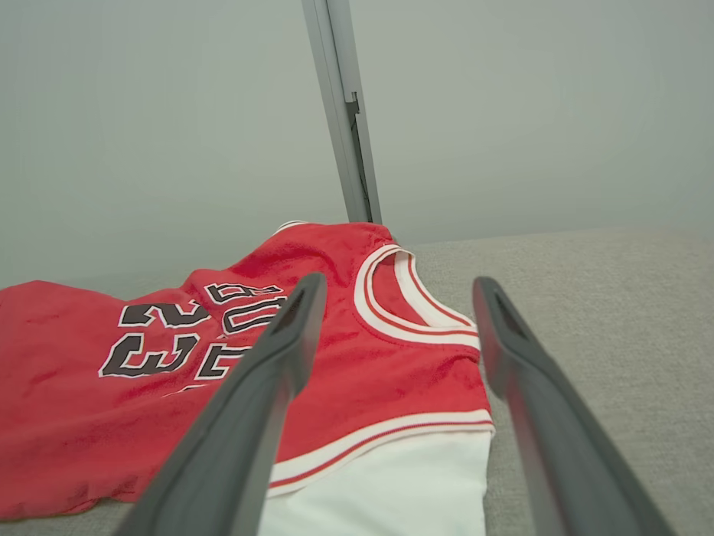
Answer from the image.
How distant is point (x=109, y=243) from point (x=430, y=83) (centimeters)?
72.7 cm or so.
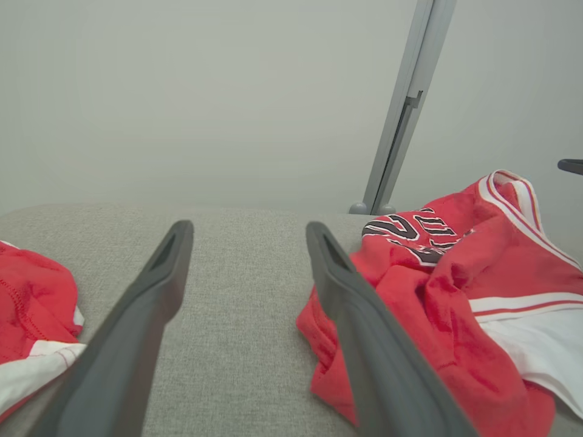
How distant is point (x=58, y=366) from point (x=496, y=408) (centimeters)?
24.4 cm or so.
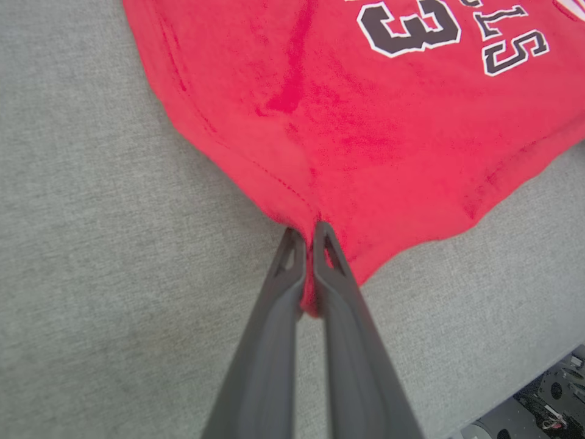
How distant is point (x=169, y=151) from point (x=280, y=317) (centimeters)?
12.0 cm or so.
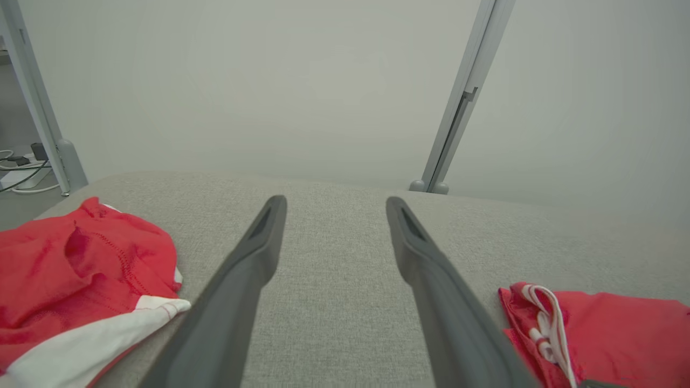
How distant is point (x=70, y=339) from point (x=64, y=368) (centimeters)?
1.5 cm or so.
